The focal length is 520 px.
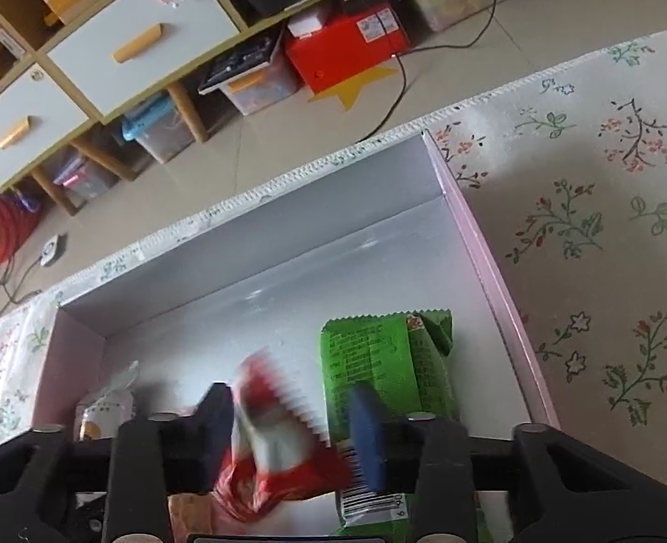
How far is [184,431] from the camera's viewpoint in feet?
0.309

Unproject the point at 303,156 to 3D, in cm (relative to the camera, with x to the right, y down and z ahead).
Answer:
(-5.3, -20.7, 92.1)

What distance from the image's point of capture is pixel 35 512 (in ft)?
0.184

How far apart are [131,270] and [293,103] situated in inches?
32.85

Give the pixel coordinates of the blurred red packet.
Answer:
[273, 444]

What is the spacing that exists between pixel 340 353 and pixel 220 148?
95.9 cm

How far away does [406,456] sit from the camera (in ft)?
0.298

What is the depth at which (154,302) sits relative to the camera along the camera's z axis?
305 mm

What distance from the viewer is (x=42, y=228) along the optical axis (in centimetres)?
129.8

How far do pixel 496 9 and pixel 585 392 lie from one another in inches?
37.11

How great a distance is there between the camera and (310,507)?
0.192 metres

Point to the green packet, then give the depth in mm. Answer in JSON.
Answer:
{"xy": [381, 367], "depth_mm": 181}

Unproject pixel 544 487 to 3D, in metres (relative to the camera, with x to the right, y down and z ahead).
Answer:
(0.032, 0.032, 0.069)

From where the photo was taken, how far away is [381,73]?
3.131 ft

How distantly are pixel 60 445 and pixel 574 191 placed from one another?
24.0cm

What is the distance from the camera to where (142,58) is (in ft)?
3.006

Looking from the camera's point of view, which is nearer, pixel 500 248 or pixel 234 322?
pixel 500 248

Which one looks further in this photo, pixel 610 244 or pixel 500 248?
pixel 500 248

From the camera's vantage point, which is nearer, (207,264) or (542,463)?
(542,463)
